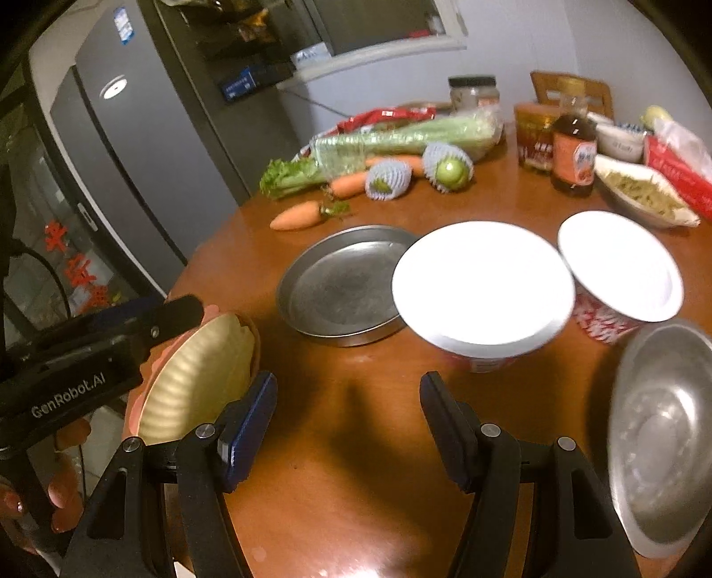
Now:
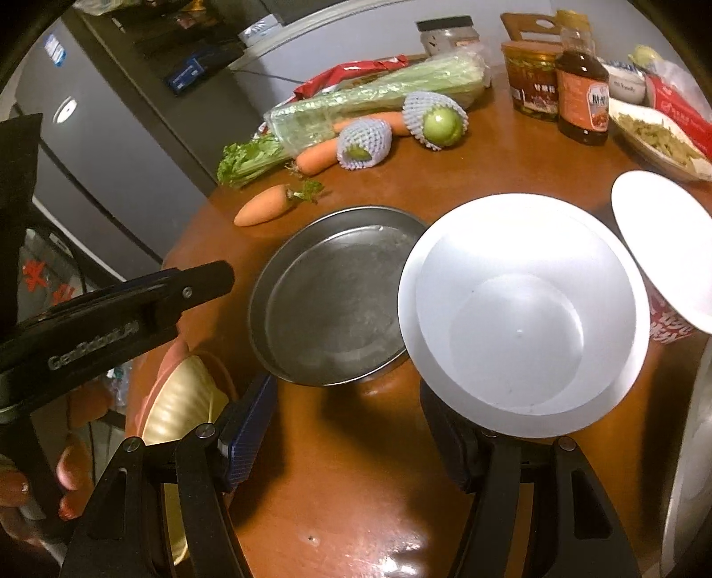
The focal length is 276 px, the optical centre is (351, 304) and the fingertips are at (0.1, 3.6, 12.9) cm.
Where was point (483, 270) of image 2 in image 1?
[455, 270]
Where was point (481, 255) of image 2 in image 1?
[454, 260]
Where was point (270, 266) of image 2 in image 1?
[298, 261]
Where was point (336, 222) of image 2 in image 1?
[356, 235]
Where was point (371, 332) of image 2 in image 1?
[372, 313]
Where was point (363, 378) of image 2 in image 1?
[359, 336]
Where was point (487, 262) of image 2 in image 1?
[458, 265]
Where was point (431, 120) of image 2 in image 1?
[443, 167]
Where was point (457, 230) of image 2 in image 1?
[440, 240]
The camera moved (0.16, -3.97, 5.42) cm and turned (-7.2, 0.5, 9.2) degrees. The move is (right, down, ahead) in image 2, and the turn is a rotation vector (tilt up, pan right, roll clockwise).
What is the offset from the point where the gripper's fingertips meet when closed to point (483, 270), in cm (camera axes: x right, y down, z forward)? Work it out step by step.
In image 1: (455, 270)
Lens distortion: small
Without the rotation = (455, 270) rotated by (7.2, -0.5, -9.2) degrees = (445, 218)
Shift in y = 218 - 270 = -52 px
Pixels from centre = 218 - 304 = -86 px
Depth = (focal length * move down - pixels from centre * move ahead) / shift = (276 * (-3.97) - (-86) * 5.42) / (-52) = (-1095.72 - (-466.12)) / (-52) = -629.6 / (-52) = 12.1 cm
Right of the camera ~ 6.3 cm
Down from the camera ~ -1.7 cm
Offset = (right, down, depth) - fingertips = (6.3, -1.7, 12.1) - (0.1, 3.6, 12.9) = (6.2, -5.3, -0.8) cm
Would the fingertips close on that exact spot? no
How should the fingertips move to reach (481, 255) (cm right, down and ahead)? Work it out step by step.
In image 1: (454, 260)
Lens distortion: small
Without the rotation = (454, 260) rotated by (7.2, -0.5, -9.2) degrees = (443, 207)
Shift in y = 207 - 255 = -48 px
Pixels from centre = 207 - 304 = -97 px
Depth = (focal length * move down - pixels from centre * move ahead) / shift = (276 * (-3.97) - (-97) * 5.42) / (-48) = (-1095.72 - (-525.74)) / (-48) = -569.98 / (-48) = 11.9 cm
Right of the camera ~ 6.2 cm
Down from the camera ~ -2.3 cm
Offset = (right, down, depth) - fingertips = (6.2, -2.3, 11.9) - (0.1, 3.6, 12.9) = (6.1, -5.9, -1.0) cm
Would the fingertips close on that exact spot? no
